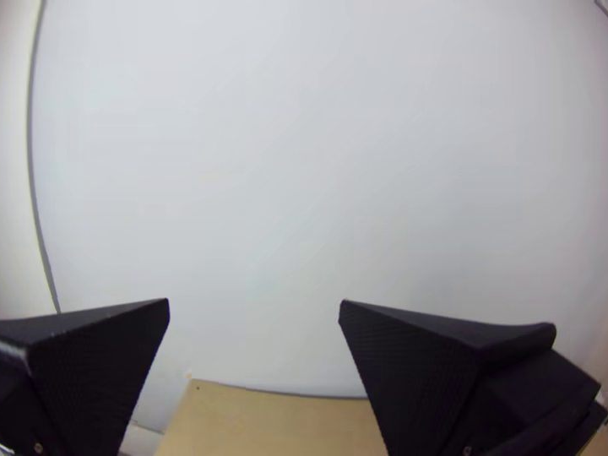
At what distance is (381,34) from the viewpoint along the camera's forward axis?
399 mm

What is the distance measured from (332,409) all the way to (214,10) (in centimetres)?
81.8

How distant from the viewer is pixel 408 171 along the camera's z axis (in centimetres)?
46.0

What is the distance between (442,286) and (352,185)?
272mm

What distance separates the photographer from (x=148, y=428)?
0.69 metres

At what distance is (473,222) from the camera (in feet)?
1.59

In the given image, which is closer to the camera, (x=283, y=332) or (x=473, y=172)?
(x=473, y=172)

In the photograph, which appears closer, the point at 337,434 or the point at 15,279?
the point at 337,434

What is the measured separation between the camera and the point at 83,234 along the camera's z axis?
1.624 feet

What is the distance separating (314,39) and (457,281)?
0.51 m

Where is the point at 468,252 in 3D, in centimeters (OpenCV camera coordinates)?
(32.1, 4.6, 50.1)

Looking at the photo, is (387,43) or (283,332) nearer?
(387,43)

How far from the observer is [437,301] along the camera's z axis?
52.9 centimetres

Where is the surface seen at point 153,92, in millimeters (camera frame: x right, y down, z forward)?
(-255, -243, 424)

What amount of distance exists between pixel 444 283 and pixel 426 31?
1.518ft

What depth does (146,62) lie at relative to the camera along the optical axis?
40.8 cm

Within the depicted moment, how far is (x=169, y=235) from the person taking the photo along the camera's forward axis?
493mm

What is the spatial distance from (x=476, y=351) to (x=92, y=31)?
2.324ft

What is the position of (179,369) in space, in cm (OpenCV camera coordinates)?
(-28.1, 33.7, 58.3)

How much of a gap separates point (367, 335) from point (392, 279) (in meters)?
0.45

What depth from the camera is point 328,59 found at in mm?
413
